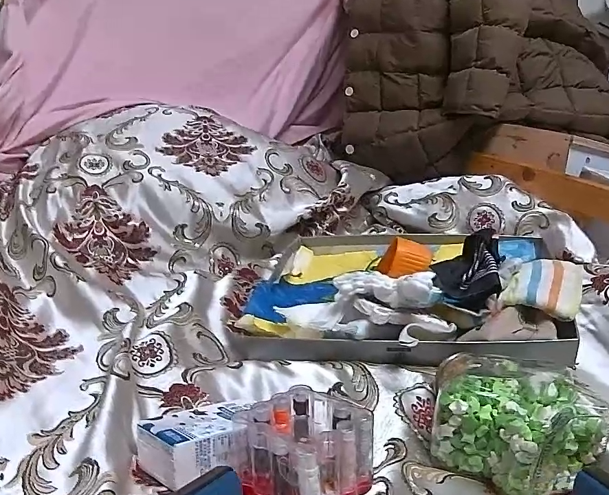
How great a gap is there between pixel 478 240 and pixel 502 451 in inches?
10.58

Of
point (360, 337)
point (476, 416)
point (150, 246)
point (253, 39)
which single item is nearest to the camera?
point (476, 416)

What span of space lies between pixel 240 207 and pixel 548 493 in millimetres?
625

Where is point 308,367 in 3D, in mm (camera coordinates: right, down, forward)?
(3, 118, 504)

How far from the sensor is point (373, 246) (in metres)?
0.750

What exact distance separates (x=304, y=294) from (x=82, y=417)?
1.154 feet

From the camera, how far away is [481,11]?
0.911 metres

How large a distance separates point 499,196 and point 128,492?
72.9 centimetres

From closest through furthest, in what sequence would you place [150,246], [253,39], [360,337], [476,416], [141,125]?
[476,416], [360,337], [150,246], [141,125], [253,39]

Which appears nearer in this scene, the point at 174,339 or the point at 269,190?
the point at 174,339

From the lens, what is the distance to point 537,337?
1.551ft

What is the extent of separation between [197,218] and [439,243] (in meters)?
0.366

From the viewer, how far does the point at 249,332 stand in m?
0.563

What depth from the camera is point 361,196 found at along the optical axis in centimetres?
97.1

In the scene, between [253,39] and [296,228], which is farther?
[253,39]

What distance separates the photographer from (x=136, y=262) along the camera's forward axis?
0.729 metres

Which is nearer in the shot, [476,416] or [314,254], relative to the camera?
[476,416]

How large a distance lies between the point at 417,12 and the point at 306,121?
46.0 centimetres

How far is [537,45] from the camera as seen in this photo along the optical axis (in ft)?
3.271

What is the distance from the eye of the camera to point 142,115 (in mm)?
969

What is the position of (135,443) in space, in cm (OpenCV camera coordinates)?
(-13.6, 14.3, 36.4)

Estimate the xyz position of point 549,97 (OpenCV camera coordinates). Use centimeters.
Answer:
(48.6, -33.2, 95.7)

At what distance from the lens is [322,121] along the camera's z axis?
1.391 metres
